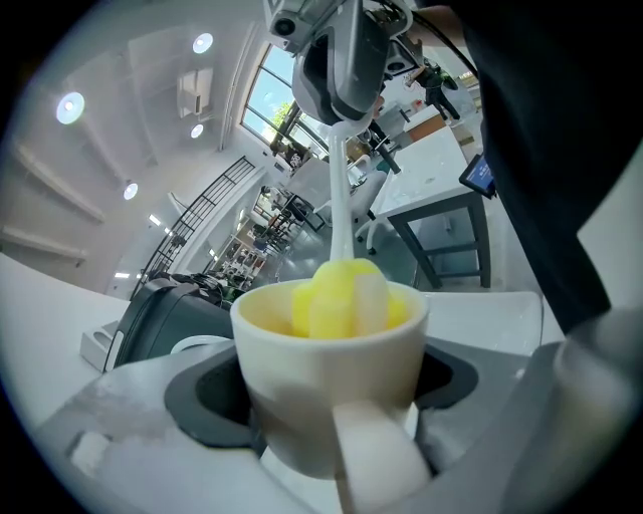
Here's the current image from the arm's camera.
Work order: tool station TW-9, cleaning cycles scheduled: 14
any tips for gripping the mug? Grip it by the handle or gently around the body, and keep clear of the stick coming out of the top.
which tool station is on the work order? The work order lists tool station TW-9.
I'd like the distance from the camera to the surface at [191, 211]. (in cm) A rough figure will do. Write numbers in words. Three hundred ninety centimetres
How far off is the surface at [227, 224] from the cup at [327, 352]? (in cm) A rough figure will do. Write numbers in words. Six hundred nine centimetres
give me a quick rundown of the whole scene A white mug is in the foreground, with a yellow, sponge-like head on a white stick inside it, and a grey robotic arm is above. Behind it are a light-topped table, chairs, a dark railing and a window, with a person in the background. Someone in dark clothing is also close by on the right.
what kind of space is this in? It's a bright, open indoor workspace with a high white ceiling, tables and a large window.
